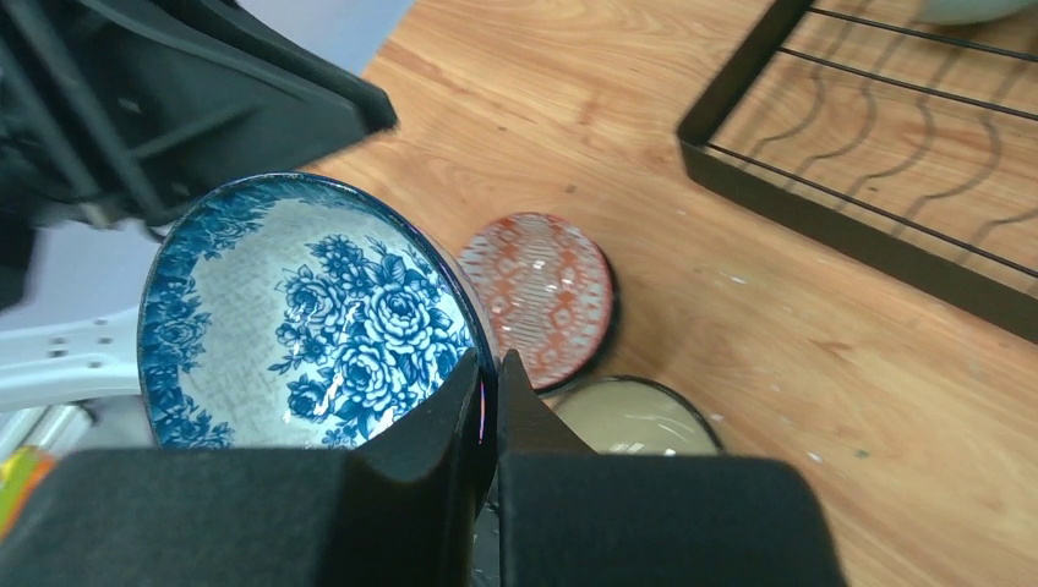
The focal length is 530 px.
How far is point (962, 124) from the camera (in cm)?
34.2
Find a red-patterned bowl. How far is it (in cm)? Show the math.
Position in the image: (545, 292)
Opposite edges: (511, 214), (584, 370)
Apparent size = √((584 - 511)² + (370 - 214)²) = 172 px
Actual size ≈ 11.6 cm
Depth = focal length × actual size / apparent size = 530 × 11.6 / 172 = 35.7 cm
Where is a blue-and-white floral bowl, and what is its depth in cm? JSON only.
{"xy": [306, 318], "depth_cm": 17.1}
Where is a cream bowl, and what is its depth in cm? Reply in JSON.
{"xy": [637, 418], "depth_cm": 28.8}
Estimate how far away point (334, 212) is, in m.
0.147
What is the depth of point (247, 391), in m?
0.174
